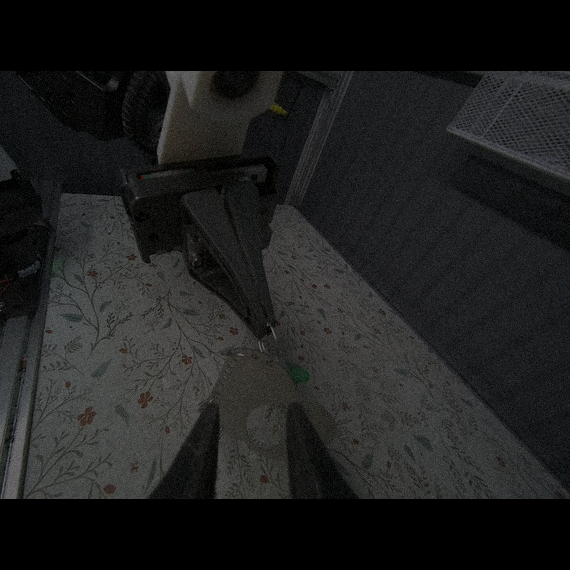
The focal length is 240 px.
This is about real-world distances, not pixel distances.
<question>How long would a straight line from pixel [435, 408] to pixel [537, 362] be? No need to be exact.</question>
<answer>Roughly 20 cm</answer>
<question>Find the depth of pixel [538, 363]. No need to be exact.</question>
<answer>Roughly 51 cm</answer>
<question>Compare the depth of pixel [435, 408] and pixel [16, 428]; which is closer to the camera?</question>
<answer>Pixel [16, 428]</answer>
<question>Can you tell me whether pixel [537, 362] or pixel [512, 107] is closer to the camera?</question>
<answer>Pixel [512, 107]</answer>
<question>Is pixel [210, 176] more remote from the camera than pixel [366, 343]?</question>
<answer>No</answer>
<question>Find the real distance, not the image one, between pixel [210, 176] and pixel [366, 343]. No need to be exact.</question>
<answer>Roughly 48 cm</answer>
